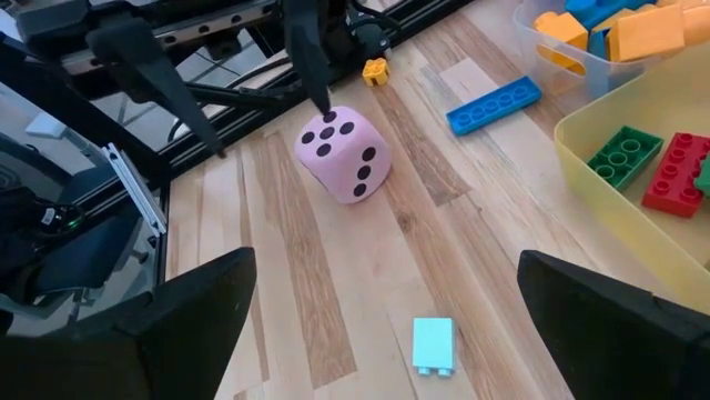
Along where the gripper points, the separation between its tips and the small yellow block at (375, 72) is four hundred thirty-six millimetres.
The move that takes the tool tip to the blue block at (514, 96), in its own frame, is one hundred sixty-one millimetres to the right, twenty-six millimetres up and three hundred thirteen millimetres forward.
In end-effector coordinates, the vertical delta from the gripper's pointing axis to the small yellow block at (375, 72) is forty-seven millimetres up.
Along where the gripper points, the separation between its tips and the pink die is two hundred sixty millimetres.
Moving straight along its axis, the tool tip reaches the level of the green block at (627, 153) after two hundred one millimetres.
